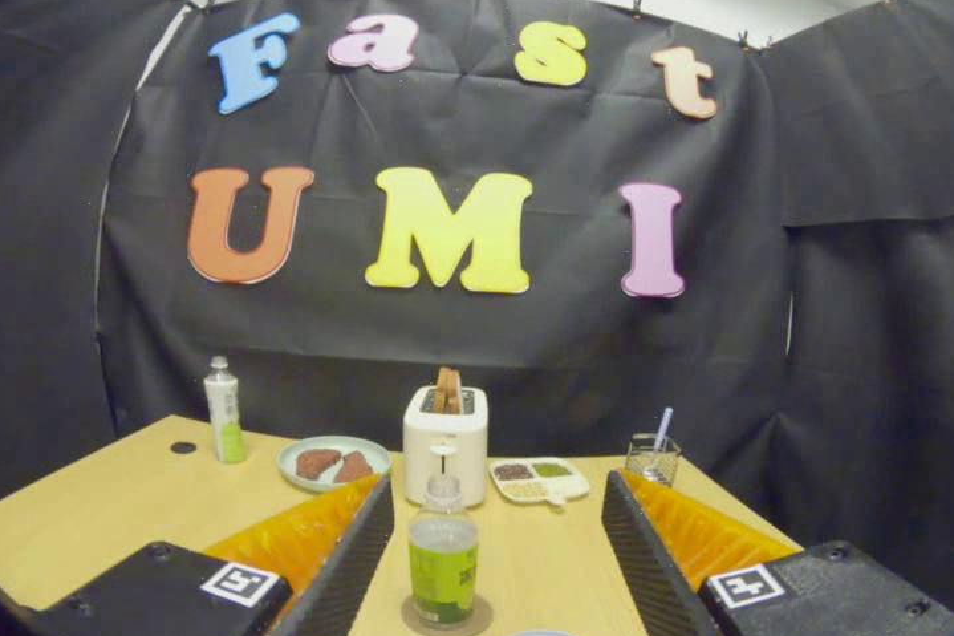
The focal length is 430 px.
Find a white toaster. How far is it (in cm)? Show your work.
Location: (443, 442)
Edge pixels: (402, 446), (486, 446)
Apparent size = 486 - 402 = 84 px
Real size ≈ 12.0 cm
Distance from the camera = focal length · real size / apparent size = 430 · 12.0 / 84 = 61.4 cm
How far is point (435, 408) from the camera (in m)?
0.63
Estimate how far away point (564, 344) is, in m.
0.89
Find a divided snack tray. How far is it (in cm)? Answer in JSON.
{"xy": [539, 478], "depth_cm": 68.1}
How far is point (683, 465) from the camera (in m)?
0.76
